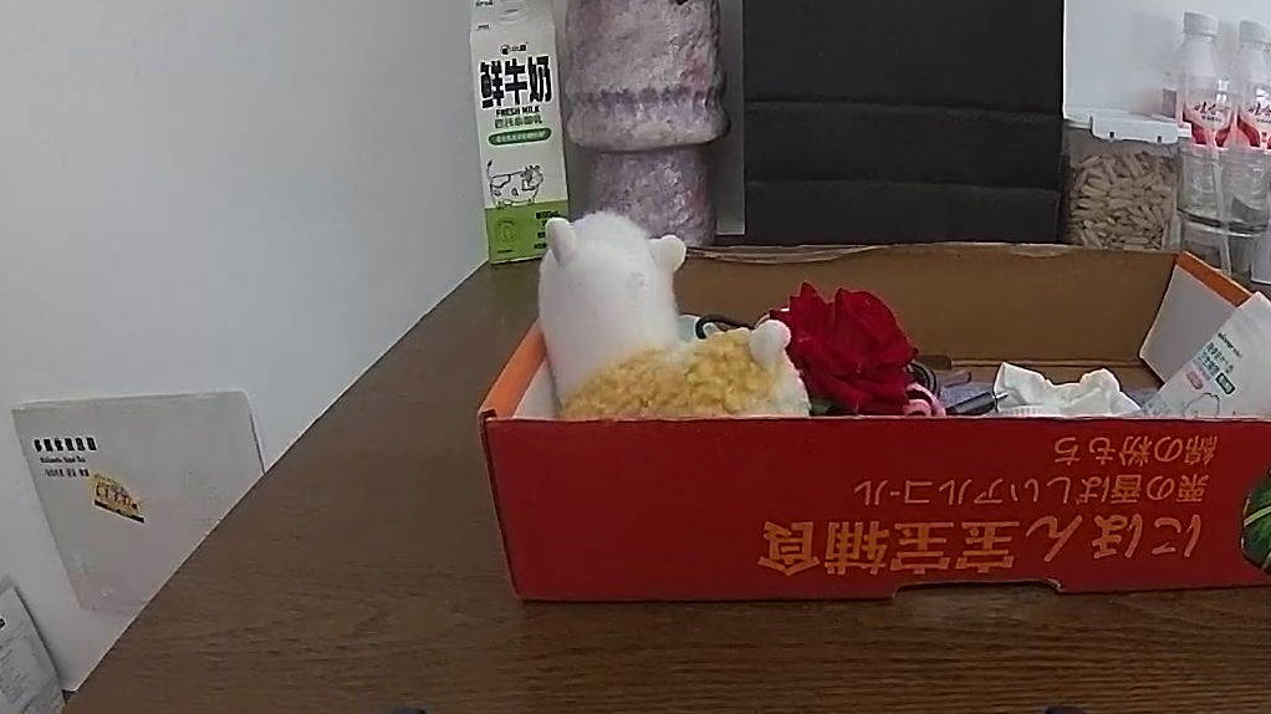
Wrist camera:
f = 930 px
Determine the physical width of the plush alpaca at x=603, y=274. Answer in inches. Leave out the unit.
2.0
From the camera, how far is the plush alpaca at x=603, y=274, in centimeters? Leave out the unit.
33.1
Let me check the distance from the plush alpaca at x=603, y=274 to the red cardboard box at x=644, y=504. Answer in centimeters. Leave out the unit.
9.2
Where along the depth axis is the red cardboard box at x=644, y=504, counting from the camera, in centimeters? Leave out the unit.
29.6
